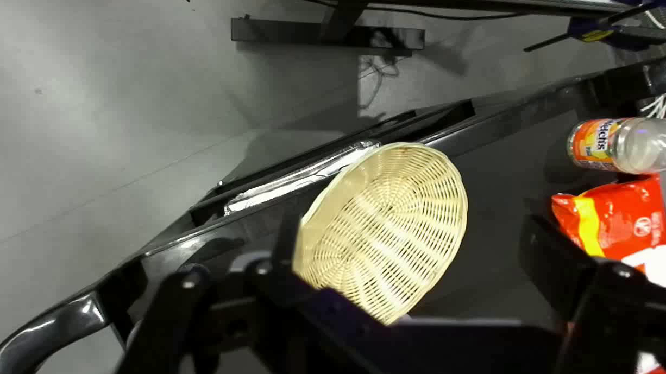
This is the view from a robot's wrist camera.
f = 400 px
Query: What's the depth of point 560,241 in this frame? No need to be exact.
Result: 0.13 meters
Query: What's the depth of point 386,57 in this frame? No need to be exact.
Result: 1.31 meters
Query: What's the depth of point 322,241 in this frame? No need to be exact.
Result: 0.47 meters
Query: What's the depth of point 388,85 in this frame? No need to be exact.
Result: 1.32 meters
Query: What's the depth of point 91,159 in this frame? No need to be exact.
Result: 1.25 meters
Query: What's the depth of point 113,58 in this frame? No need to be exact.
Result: 1.23 meters
